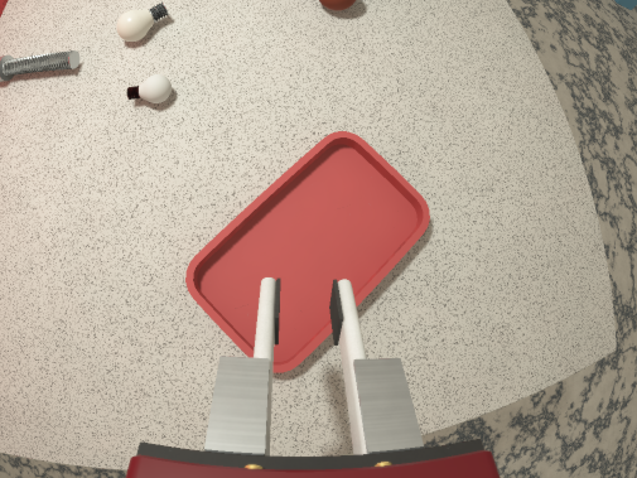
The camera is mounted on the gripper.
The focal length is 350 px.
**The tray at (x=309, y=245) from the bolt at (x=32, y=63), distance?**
344 mm.

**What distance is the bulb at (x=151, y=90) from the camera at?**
249 mm.

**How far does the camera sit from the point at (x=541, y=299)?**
276 mm.

